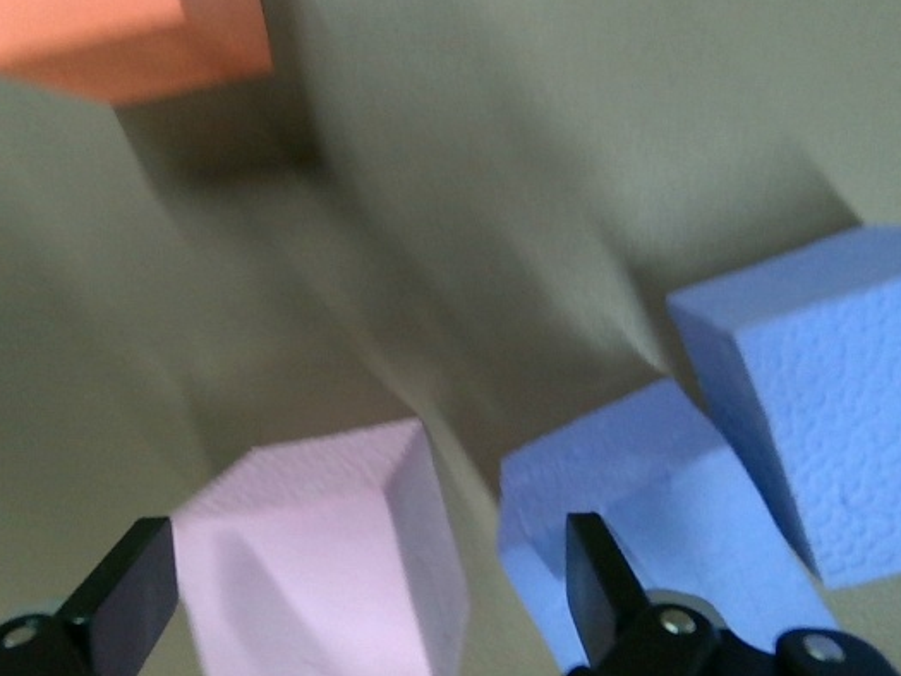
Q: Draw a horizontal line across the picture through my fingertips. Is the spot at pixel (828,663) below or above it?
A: below
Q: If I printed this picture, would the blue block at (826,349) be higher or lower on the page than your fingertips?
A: higher
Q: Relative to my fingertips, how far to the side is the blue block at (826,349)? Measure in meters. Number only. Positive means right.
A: 0.093
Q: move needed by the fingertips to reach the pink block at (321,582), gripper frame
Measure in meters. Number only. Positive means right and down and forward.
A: [-0.012, 0.011, -0.006]
